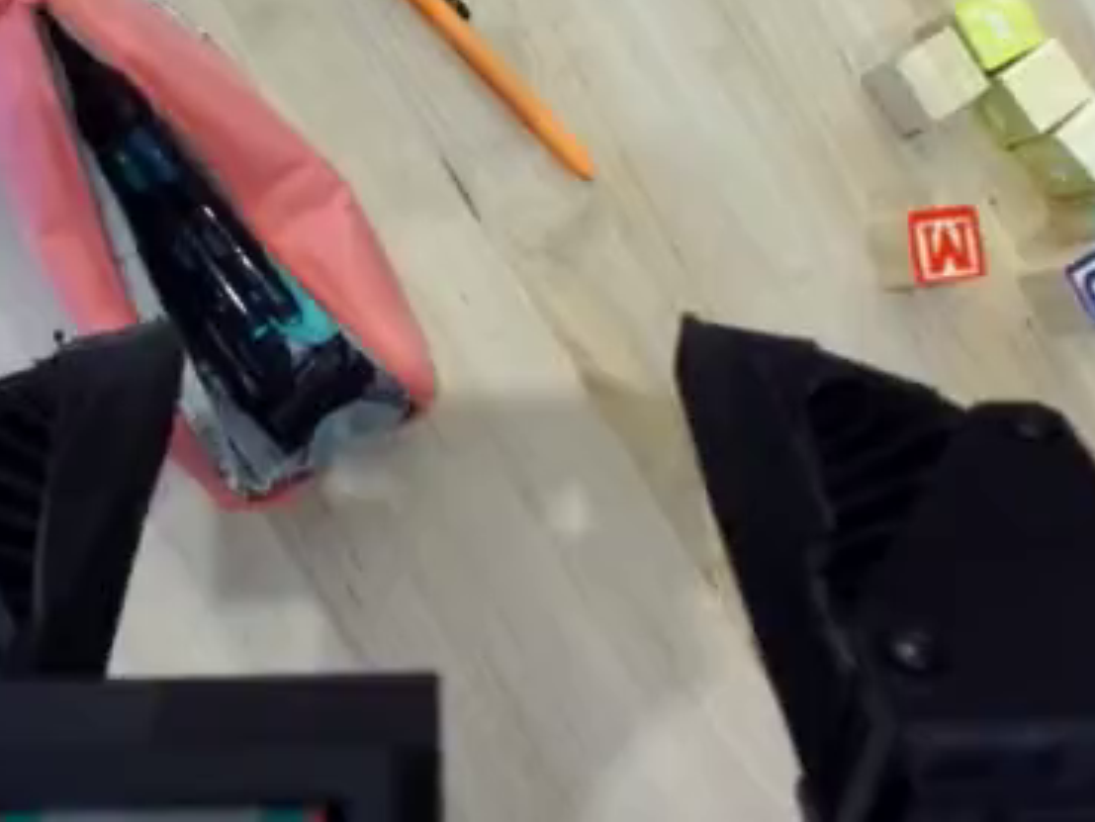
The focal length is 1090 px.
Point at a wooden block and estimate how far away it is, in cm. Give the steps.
Location: (933, 81)
Edge pixels: (908, 52), (946, 116)
Apparent span = √((946 − 908)² + (116 − 52)²) = 74 px
Real span ≈ 3.0 cm
Distance = focal length × real span ÷ apparent span = 1090 × 3.0 ÷ 74 = 44.2 cm
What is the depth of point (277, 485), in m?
0.369
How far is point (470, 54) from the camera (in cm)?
44.3
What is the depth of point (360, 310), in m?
0.359
